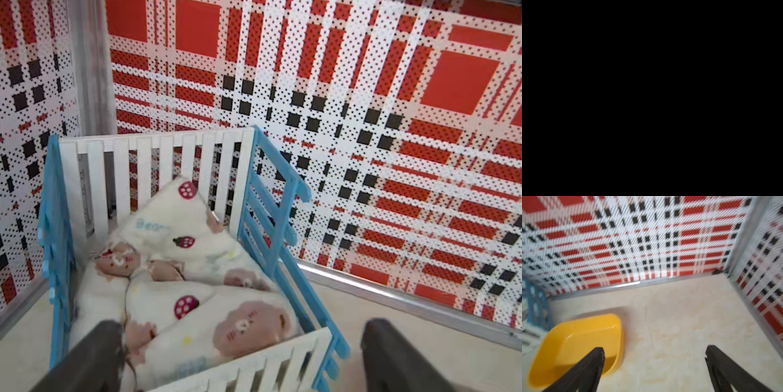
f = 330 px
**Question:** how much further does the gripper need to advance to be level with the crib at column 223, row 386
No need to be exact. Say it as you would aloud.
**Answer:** One hundred thirty millimetres.

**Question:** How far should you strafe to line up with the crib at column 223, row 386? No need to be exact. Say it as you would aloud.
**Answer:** Left by sixteen millimetres.

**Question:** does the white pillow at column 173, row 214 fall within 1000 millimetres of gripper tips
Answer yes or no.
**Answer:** Yes.

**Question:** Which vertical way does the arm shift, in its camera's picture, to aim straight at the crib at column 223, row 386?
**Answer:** Down.

